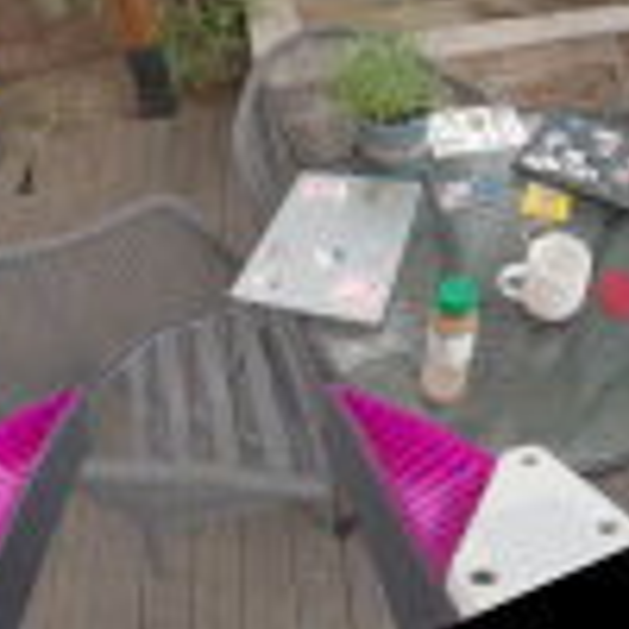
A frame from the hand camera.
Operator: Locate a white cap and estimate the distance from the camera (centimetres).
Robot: I can't find the white cap in this picture.
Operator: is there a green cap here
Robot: yes
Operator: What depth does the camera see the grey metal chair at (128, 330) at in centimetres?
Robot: The picture puts the grey metal chair at (128, 330) at a depth of 110.8 cm.
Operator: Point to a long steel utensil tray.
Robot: No long steel utensil tray in view, so I can't say.
